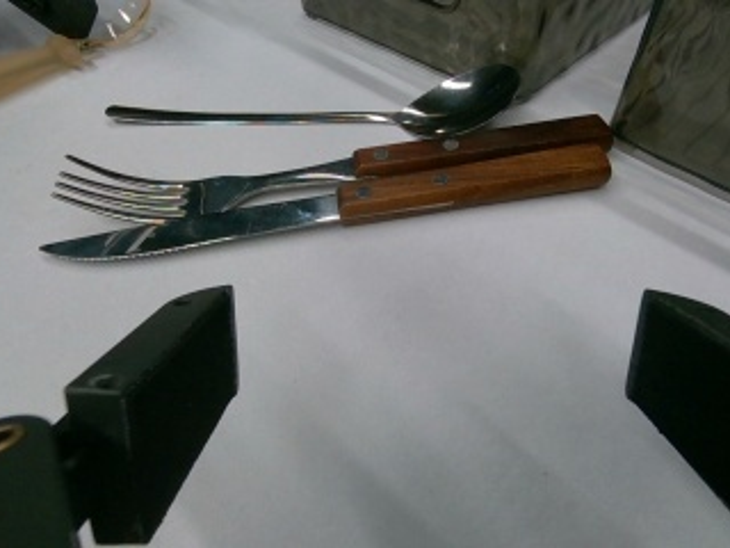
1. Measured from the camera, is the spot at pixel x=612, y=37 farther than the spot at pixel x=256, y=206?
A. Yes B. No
A. Yes
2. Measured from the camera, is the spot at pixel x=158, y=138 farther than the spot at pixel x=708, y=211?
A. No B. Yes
B. Yes
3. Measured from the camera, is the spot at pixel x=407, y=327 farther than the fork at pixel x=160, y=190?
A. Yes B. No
B. No
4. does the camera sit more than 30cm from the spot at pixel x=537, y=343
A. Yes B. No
B. No
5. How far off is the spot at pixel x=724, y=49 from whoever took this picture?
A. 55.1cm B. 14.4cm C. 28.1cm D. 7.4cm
B. 14.4cm
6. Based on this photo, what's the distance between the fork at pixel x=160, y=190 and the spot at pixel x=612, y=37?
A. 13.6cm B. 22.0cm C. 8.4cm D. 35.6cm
B. 22.0cm
